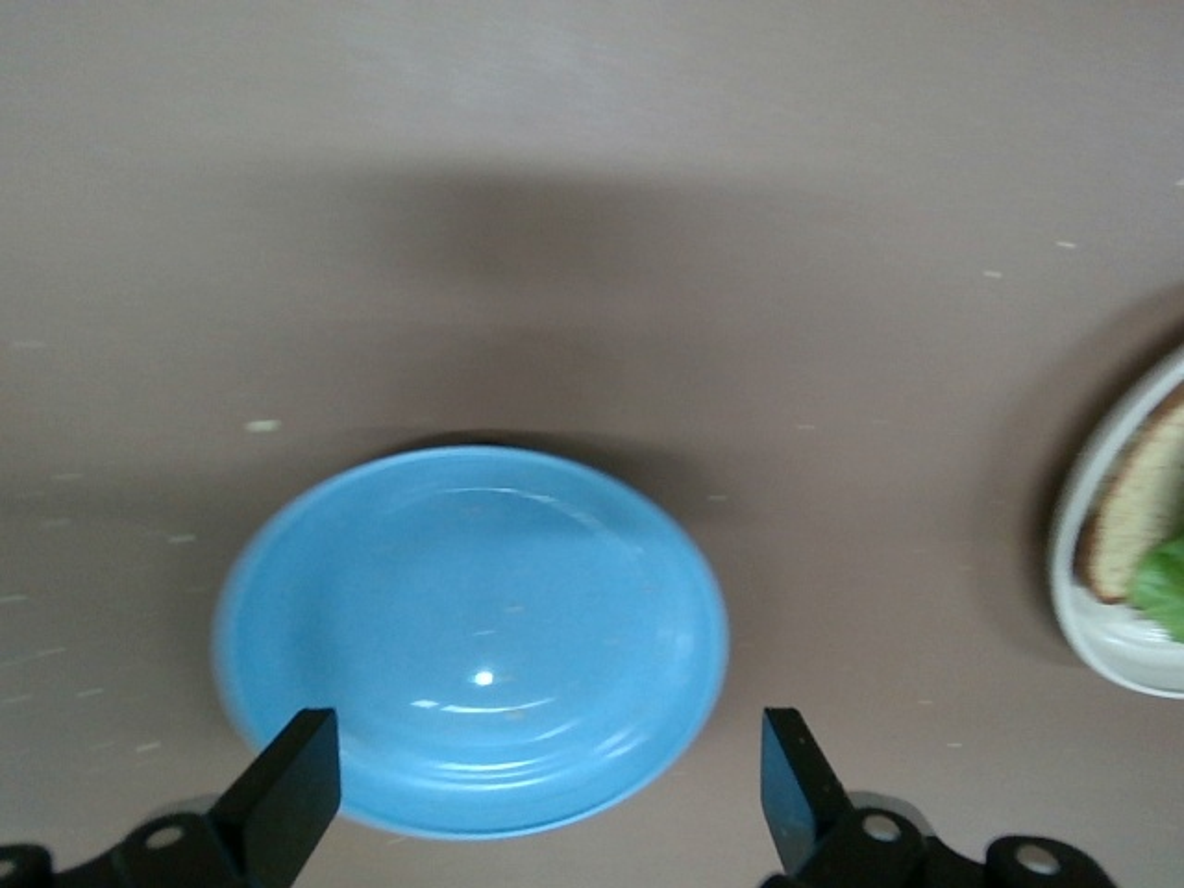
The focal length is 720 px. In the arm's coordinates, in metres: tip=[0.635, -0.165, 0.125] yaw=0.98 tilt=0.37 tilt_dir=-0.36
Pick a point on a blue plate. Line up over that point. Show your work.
Blue plate: pixel (507, 624)
Where the gripper would land: (540, 478)
Offset right in the picture ≈ -0.017 m
Offset up in the picture ≈ -0.073 m
Picture right, in the arm's axes = (cos(yaw), sin(yaw)) = (cos(0.98), sin(0.98)) = (0.557, 0.830)
Picture up, in the arm's axes = (-sin(yaw), cos(yaw)) = (-0.830, 0.557)
Move = offset right * picture right + offset up * picture up = -0.017 * (0.557, 0.830) + (-0.073) * (-0.830, 0.557) = (0.051, -0.055) m
Goal = tip + move = (0.635, -0.165) + (0.051, -0.055) = (0.686, -0.220) m
Length of the move = sqrt(0.051^2 + (-0.055)^2) = 0.075 m
Lined up before moving (within 0.02 m)? 0.075 >= 0.02, so no
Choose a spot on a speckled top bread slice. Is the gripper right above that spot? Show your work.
Speckled top bread slice: pixel (1136, 513)
Where the gripper would land: (540, 478)
Offset right in the picture ≈ 0.248 m
Offset up in the picture ≈ -0.029 m
Picture right, in the arm's axes = (cos(yaw), sin(yaw)) = (cos(0.98), sin(0.98)) = (0.557, 0.830)
Picture up, in the arm's axes = (-sin(yaw), cos(yaw)) = (-0.830, 0.557)
Move = offset right * picture right + offset up * picture up = 0.248 * (0.557, 0.830) + (-0.029) * (-0.830, 0.557) = (0.162, 0.190) m
Goal = tip + move = (0.635, -0.165) + (0.162, 0.190) = (0.797, 0.025) m
Length of the move = sqrt(0.162^2 + 0.190^2) = 0.250 m
Lined up (within 0.02 m)? 0.250 >= 0.02, so no
